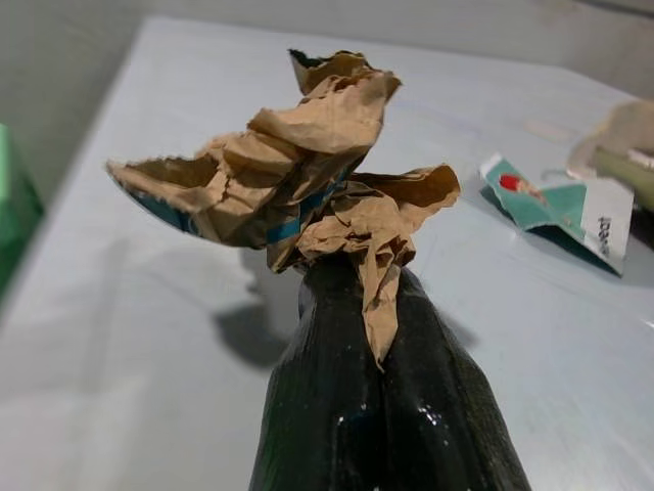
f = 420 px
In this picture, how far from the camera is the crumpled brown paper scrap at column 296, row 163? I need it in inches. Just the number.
3.7
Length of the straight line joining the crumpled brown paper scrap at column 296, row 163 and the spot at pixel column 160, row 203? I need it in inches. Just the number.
1.3
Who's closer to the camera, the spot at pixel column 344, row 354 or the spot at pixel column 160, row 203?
spot at pixel column 344, row 354
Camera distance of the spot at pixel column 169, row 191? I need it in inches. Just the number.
3.8
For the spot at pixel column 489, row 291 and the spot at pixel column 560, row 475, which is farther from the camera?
spot at pixel column 489, row 291
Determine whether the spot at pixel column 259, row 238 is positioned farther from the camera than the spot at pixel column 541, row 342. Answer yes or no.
No
